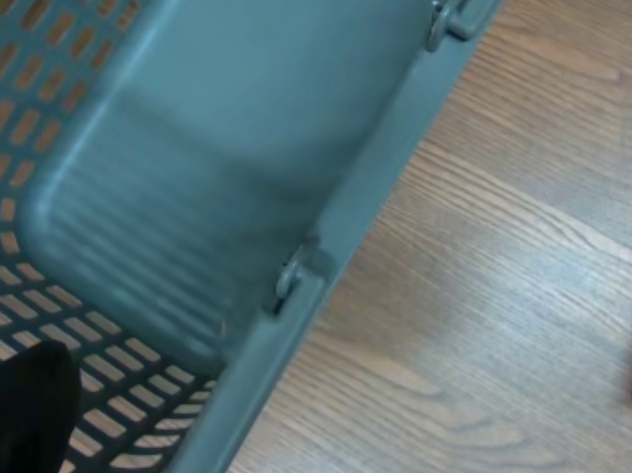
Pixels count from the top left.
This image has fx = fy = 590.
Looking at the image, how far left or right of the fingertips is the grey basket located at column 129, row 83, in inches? 8.2 inches to the left
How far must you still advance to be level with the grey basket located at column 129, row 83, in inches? 14.7 inches
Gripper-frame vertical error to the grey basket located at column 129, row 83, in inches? 2.8 inches down
